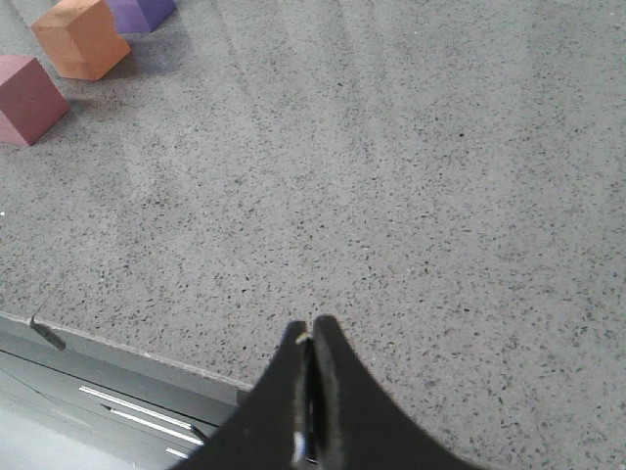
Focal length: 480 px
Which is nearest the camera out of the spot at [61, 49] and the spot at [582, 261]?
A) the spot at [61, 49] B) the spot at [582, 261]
B

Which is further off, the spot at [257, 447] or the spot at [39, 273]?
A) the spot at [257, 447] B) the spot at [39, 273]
B

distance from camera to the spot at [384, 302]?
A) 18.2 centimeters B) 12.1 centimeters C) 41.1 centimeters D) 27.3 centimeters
D

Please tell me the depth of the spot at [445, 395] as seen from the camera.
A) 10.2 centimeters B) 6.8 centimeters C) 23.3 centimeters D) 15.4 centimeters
C

